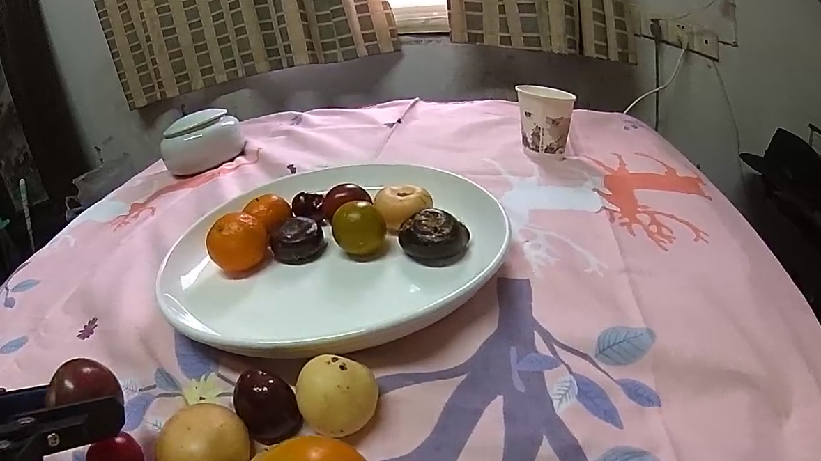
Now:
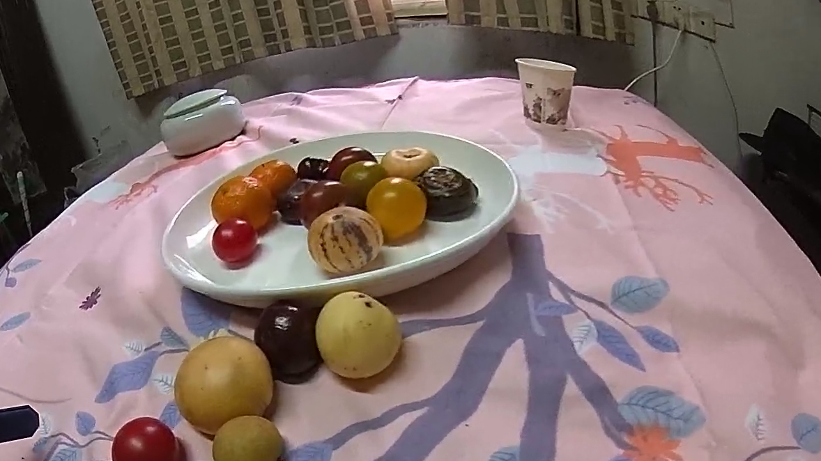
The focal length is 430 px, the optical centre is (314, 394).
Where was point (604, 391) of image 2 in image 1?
[578, 452]
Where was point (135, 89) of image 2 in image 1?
[138, 100]
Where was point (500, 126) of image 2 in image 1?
[497, 155]
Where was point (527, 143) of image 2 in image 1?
[523, 174]
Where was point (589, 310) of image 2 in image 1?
[572, 363]
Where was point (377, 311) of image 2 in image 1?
[355, 374]
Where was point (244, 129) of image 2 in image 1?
[243, 150]
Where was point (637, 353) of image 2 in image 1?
[616, 409]
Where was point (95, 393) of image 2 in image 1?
hidden
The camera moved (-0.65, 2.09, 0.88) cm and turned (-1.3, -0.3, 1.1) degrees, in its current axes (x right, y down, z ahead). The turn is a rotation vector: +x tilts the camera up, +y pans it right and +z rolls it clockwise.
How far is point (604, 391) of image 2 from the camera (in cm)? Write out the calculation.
In image 1: (578, 452)
Lens distortion: too large to triangulate
Depth ~ 15.6 cm
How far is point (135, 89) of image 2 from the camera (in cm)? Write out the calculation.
In image 1: (138, 100)
Lens distortion: too large to triangulate
Depth ~ 109.8 cm
